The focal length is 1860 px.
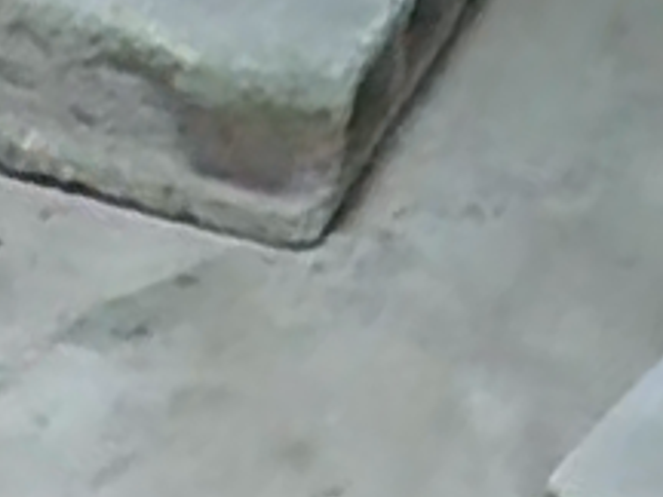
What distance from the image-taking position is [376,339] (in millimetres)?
936

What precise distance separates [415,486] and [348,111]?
0.202 meters

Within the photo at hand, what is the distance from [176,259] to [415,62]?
0.243 m

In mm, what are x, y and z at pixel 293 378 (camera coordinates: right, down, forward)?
(-19, 63, 901)

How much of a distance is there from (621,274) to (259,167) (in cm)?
20.5

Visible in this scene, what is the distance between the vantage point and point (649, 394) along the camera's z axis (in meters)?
0.875

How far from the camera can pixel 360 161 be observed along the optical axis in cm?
99.1

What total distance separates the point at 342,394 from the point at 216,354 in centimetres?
6.4

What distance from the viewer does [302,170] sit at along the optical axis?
3.135ft

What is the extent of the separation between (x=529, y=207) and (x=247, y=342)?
21.2 centimetres

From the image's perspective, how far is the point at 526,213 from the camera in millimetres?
1041

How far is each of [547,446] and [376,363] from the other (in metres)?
0.105

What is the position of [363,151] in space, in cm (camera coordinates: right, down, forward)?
(1.7, -5.2, 99.4)

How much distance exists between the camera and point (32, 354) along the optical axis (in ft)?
2.878

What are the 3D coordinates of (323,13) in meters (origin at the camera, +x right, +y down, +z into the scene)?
(-0.004, -0.126, 0.997)

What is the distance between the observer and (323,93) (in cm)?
92.9

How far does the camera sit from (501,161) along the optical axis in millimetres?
1065

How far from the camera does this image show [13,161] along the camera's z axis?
988 millimetres
